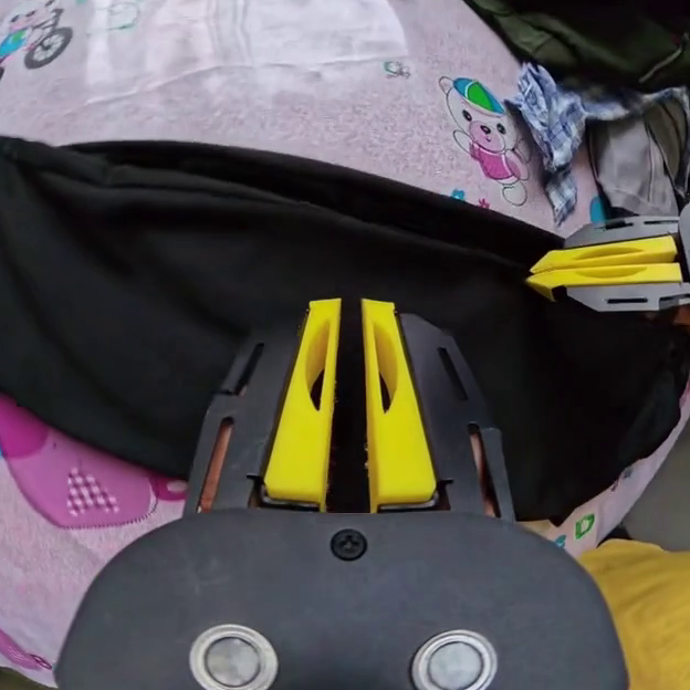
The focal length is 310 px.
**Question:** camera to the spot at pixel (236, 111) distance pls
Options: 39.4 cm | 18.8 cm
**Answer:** 18.8 cm

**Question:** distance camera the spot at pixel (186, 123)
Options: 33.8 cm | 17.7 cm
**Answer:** 17.7 cm

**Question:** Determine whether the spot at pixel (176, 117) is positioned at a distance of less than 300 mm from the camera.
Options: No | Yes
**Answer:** Yes

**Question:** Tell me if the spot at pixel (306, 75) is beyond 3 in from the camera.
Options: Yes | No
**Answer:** Yes

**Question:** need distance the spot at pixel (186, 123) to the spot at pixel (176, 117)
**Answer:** 1.1 cm.

